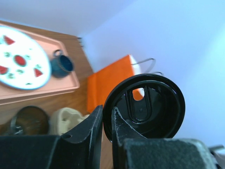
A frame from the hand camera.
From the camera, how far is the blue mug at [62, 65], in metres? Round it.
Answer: 0.53 metres
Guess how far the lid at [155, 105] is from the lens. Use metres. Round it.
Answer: 0.15 metres
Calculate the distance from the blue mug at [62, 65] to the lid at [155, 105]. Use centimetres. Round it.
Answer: 46 centimetres
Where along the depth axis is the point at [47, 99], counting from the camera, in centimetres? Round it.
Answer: 48 centimetres
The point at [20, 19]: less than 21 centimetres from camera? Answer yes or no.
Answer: No
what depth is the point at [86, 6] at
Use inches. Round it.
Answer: 24 inches
